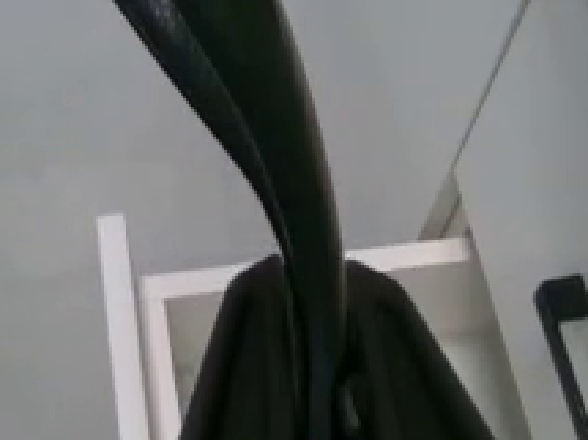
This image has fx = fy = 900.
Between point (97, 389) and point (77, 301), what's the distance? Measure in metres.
My estimate is 0.117 metres.
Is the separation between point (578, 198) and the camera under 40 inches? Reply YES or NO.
YES
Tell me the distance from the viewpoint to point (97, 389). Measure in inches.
Roughly 40.8 inches from the viewpoint.
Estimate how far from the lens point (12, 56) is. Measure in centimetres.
The camera is 126.1 centimetres from point (12, 56).
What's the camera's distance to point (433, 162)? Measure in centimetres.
Roughly 63.6 centimetres from the viewpoint.
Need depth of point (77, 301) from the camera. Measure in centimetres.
Somewhere near 108.7 centimetres.
